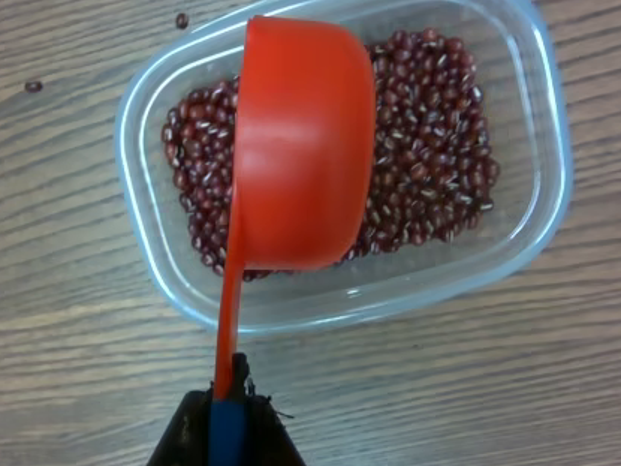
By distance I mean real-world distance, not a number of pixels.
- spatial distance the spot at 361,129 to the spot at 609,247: 22 cm
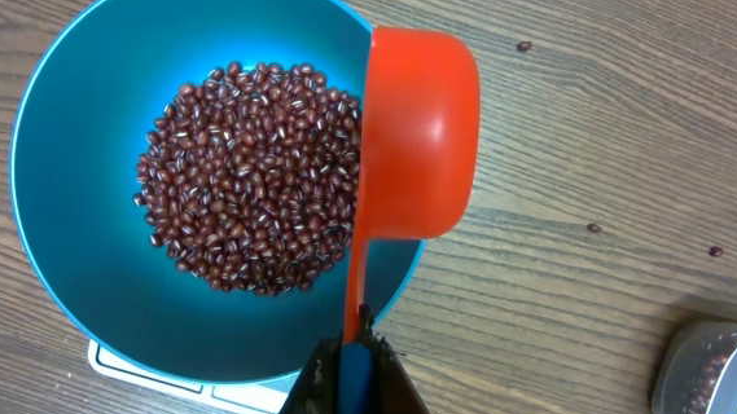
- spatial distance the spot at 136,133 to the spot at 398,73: 17 cm
